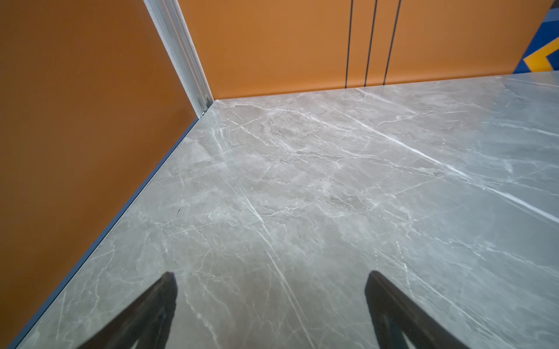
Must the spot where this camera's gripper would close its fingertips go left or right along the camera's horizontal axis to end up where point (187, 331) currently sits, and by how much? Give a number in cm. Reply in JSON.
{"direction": "left", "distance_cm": 6.7}

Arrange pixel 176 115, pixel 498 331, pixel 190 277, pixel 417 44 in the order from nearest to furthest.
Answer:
pixel 498 331 < pixel 190 277 < pixel 417 44 < pixel 176 115

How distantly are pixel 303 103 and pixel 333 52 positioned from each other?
11.5 centimetres

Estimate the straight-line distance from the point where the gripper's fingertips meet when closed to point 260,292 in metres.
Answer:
0.081

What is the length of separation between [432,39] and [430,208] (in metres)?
0.316

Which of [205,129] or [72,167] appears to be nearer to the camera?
[72,167]

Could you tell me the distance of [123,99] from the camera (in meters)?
0.319

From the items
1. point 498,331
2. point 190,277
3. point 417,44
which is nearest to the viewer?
point 498,331

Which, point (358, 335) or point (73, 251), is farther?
point (73, 251)

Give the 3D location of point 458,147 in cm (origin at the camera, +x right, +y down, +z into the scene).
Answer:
(21.7, -2.6, 22.9)

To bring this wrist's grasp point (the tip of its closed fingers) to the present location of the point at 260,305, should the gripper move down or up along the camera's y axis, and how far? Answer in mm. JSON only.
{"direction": "down", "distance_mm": 49}

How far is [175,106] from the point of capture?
0.429 metres

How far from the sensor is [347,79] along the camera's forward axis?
1.338ft

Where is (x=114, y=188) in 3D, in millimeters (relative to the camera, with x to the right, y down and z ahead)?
(-252, 26, 310)

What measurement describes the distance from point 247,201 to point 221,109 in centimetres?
25.3

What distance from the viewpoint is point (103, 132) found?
0.293 meters

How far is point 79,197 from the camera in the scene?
0.877 ft

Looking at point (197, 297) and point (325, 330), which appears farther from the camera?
point (197, 297)

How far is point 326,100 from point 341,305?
1.014 ft

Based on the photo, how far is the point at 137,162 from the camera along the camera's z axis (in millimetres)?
348

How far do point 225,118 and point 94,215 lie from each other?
249mm

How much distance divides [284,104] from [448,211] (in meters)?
0.289

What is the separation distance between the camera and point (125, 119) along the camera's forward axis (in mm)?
325

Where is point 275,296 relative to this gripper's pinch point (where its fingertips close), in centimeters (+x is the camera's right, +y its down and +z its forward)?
(0.3, 4.4, 6.4)

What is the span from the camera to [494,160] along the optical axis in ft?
0.682

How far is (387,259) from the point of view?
16.2 cm

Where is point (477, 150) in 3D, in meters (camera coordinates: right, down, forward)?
(0.230, -0.022, 0.220)
